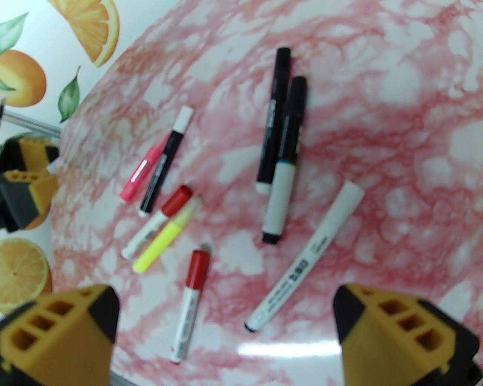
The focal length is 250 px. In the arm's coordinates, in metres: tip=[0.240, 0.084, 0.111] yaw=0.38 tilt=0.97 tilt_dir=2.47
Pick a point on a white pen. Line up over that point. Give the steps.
White pen: at (305, 256)
Going straight down, the gripper lands at: (314, 281)
Error right in the picture ≈ -0.002 m
Error up in the picture ≈ 0.020 m
Picture right, in the arm's axes = (cos(yaw), sin(yaw)) = (cos(0.38), sin(0.38)) = (0.929, 0.371)
Picture up, in the arm's axes = (-sin(yaw), cos(yaw)) = (-0.371, 0.929)
Move = error right × picture right + error up × picture up = -0.002 × (0.929, 0.371) + 0.020 × (-0.371, 0.929) = (-0.009, 0.018) m
New position = tip + move = (0.240, 0.084) + (-0.009, 0.018) = (0.231, 0.102) m
Length of the move = √((-0.009)² + 0.018²) = 0.02012 m
Already lined up (within 0.02 m)? 0.02012 ≥ 0.02, so no
